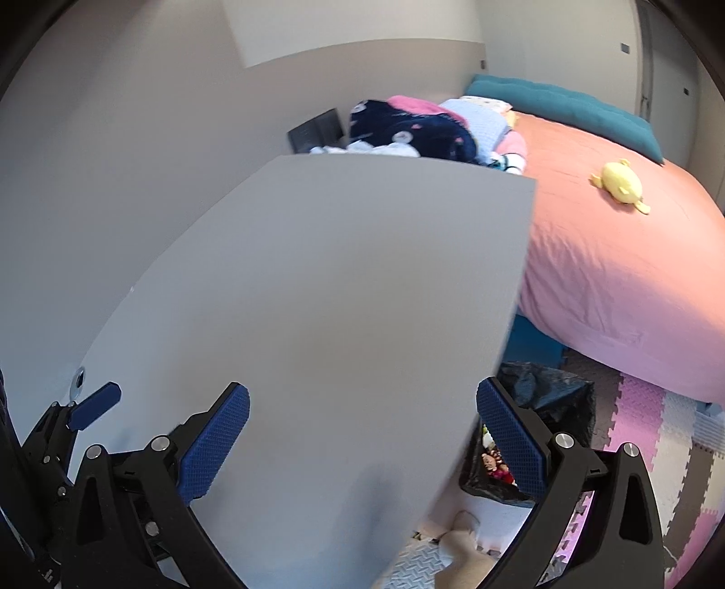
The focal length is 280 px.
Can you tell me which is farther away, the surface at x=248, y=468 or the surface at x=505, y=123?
the surface at x=505, y=123
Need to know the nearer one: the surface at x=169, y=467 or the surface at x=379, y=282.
the surface at x=169, y=467
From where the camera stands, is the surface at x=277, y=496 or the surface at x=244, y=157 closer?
the surface at x=277, y=496
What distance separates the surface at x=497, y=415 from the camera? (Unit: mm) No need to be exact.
~89mm
